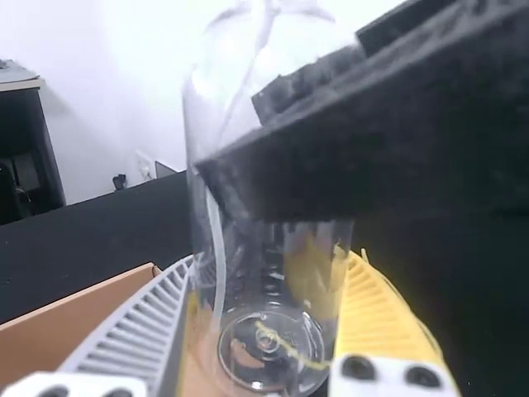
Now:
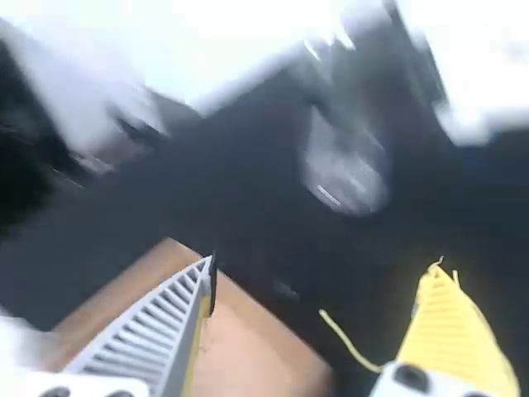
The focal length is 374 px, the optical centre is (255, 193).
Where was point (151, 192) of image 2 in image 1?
[121, 221]
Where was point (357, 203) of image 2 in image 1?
hidden
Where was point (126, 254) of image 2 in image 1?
[72, 278]
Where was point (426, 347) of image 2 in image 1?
on the gripper
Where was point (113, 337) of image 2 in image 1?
on the gripper
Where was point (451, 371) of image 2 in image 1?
on the gripper
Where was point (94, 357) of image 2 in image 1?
on the gripper
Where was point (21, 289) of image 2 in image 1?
out of view
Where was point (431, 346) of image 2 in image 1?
on the gripper
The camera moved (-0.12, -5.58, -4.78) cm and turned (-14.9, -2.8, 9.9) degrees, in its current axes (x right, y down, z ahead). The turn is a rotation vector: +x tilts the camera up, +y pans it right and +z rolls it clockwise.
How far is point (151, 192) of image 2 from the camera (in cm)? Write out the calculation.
Same point in image 1: (121, 221)
Lens distortion: small
Corrected for the turn = (121, 221) rotated by (14.9, 2.8, -9.9) degrees = (139, 145)
Shift in y = 145 - 192 = -47 px
Pixels from centre = 145 - 193 = -48 px
Depth = (focal length * move down - pixels from centre * move ahead) / shift = (374 * (-5.58) - (-48) * (-4.78)) / (-47) = (-2086.92 - 229.44) / (-47) = -2316.36 / (-47) = 49.3 cm
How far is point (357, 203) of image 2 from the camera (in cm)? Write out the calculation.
Same point in image 1: hidden, so can't triangulate
Depth: about 40.9 cm
